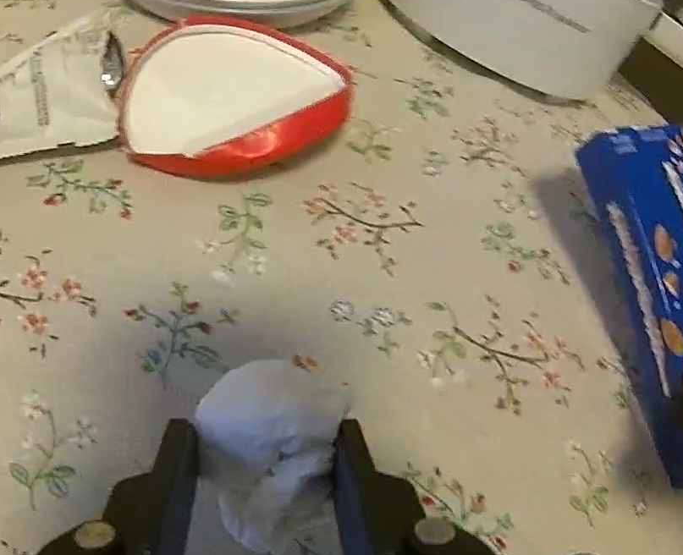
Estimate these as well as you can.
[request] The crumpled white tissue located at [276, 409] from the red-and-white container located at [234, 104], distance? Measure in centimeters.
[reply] about 19.0 cm
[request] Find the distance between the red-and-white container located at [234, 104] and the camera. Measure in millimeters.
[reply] about 256 mm
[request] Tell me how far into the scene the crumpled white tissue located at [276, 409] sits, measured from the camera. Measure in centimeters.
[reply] about 11.4 cm
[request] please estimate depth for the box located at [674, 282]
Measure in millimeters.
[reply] about 209 mm
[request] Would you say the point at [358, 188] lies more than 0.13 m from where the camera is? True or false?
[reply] true
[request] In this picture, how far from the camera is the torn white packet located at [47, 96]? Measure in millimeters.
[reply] about 201 mm
